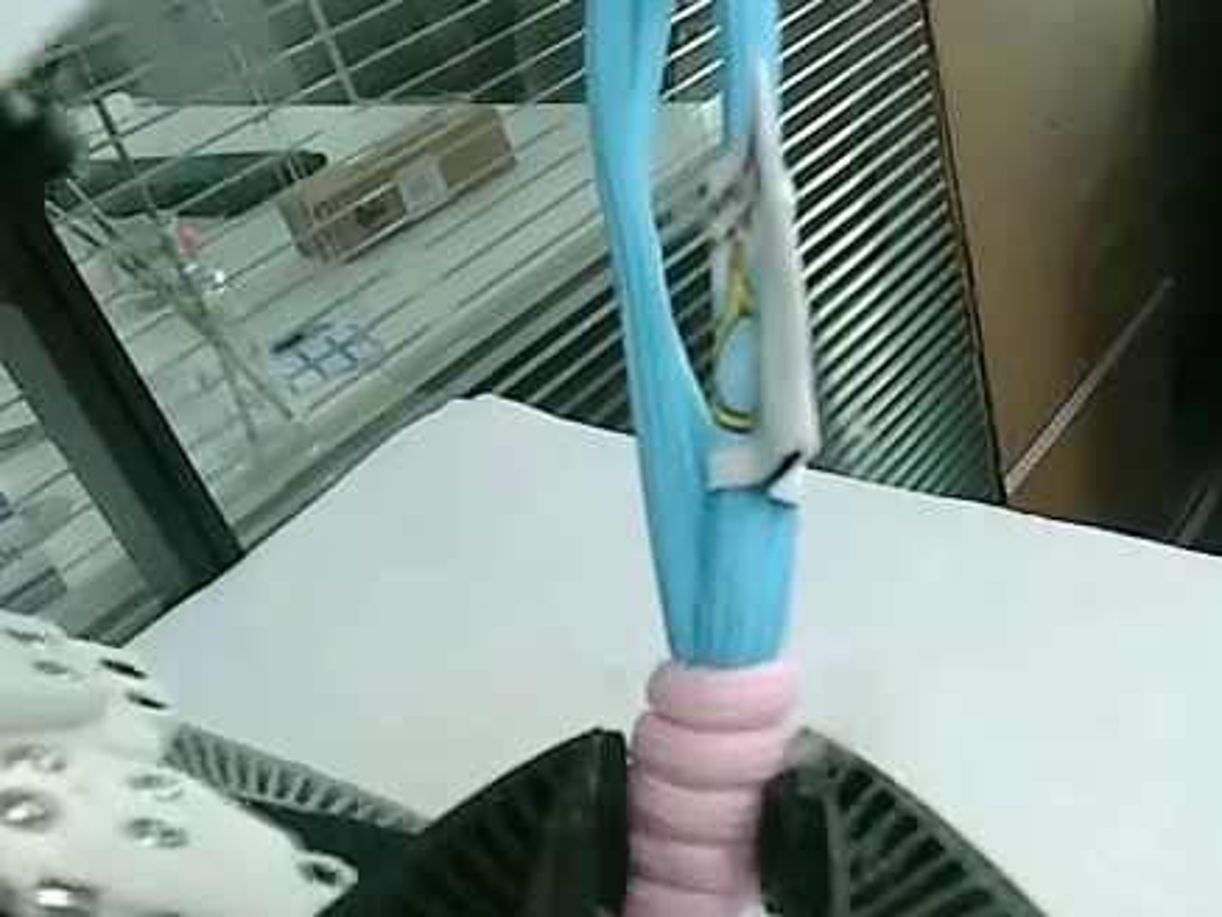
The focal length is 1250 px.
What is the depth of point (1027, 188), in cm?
126.7
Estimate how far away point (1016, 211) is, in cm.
125.9
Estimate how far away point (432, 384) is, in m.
0.859
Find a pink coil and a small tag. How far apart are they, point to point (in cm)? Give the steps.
Pink coil: at (711, 753), depth: about 11.8 cm
Small tag: at (759, 331), depth: about 11.7 cm
Gap across the image: about 4.0 cm
Depth gap = 11.8 - 11.7 = 0.1 cm
Distance = sqrt(gap across the image^2 + depth gap^2) = sqrt(4.0^2 + 0.1^2) = 4.0 cm
